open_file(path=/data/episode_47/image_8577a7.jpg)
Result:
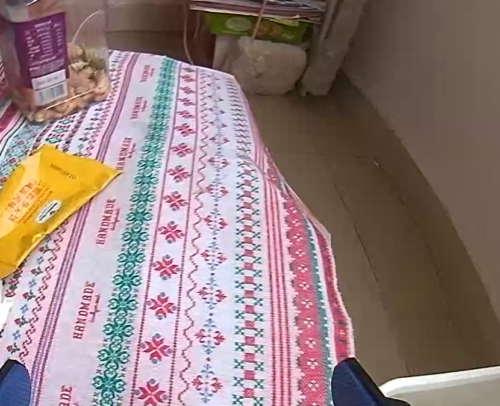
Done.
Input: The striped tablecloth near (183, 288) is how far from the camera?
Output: ~23.3 cm.
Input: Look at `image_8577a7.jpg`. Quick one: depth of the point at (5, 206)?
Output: ~23.1 cm.
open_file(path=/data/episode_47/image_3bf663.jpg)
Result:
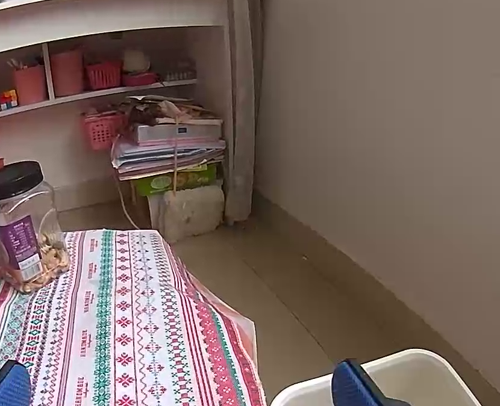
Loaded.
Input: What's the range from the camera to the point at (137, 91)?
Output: ~117.1 cm.
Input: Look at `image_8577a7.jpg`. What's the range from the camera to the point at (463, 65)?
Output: ~61.1 cm.
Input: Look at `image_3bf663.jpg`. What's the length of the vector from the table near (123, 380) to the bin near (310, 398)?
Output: ~19.1 cm.
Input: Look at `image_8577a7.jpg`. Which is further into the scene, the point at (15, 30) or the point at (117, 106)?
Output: The point at (117, 106).
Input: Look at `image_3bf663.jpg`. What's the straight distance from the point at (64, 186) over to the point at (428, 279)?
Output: ~122.6 cm.
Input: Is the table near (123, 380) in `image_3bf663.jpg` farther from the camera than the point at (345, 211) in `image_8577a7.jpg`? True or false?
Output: False.
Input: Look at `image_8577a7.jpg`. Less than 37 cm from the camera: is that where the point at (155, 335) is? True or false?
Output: True.
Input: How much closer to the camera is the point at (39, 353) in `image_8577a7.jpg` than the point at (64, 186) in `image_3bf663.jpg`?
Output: 109.1 cm.
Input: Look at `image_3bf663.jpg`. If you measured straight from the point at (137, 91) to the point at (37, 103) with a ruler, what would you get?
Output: ~33.1 cm.
